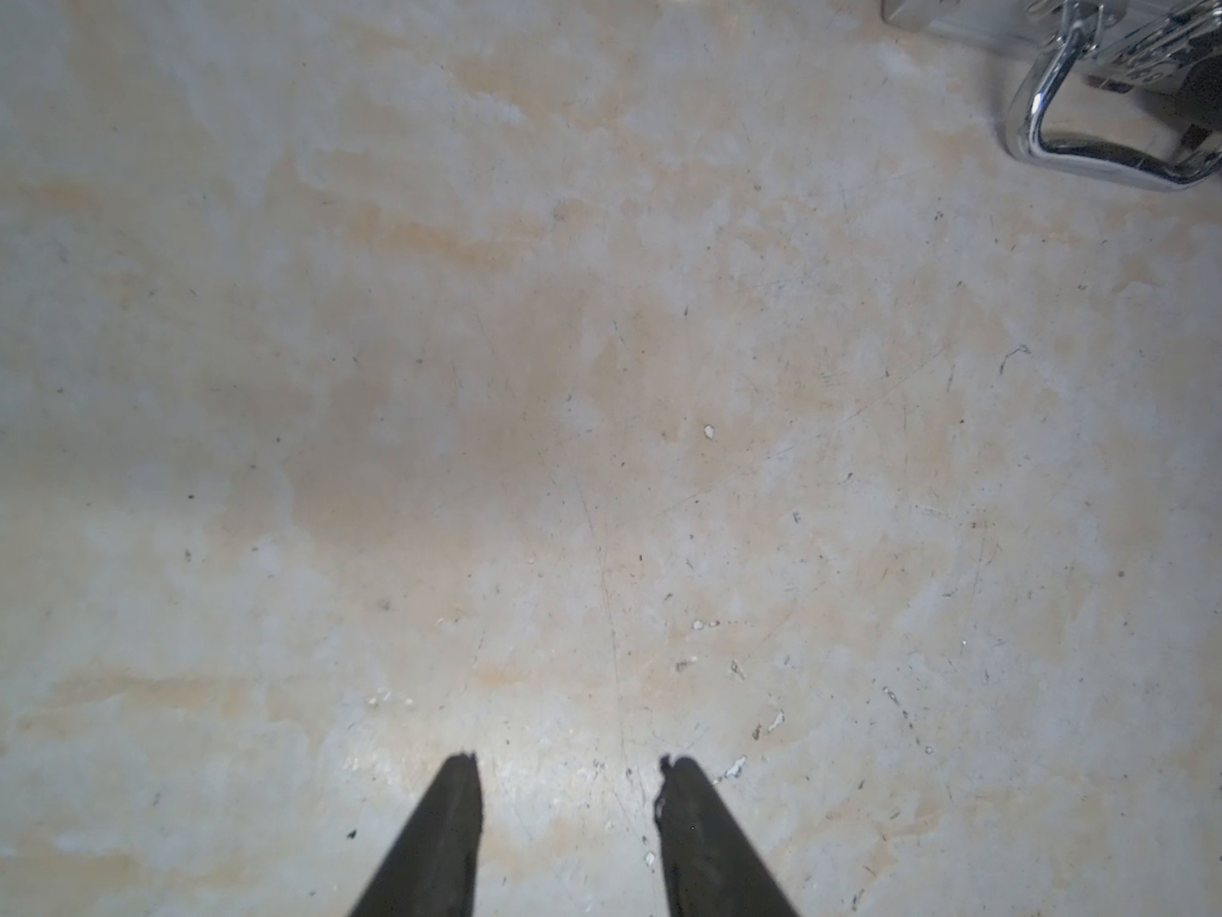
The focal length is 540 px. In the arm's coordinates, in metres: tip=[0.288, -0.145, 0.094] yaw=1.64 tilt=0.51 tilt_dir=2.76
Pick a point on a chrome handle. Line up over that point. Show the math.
Chrome handle: at (1079, 155)
Where the gripper would land: (484, 612)
Gap right in the picture ≈ 0.225 m
Gap up in the picture ≈ 0.152 m
Picture right, in the arm's axes = (cos(yaw), sin(yaw)) = (cos(1.64), sin(1.64)) = (-0.069, 0.998)
Picture up, in the arm's axes = (-sin(yaw), cos(yaw)) = (-0.998, -0.069)
Move = gap right × picture right + gap up × picture up = 0.225 × (-0.069, 0.998) + 0.152 × (-0.998, -0.069) = (-0.167, 0.214) m
New position = tip + move = (0.288, -0.145) + (-0.167, 0.214) = (0.121, 0.069) m
Distance to move = √((-0.167)² + 0.214²) = 0.271 m
Lined up already (within 0.02 m)? 0.271 ≥ 0.02, so no
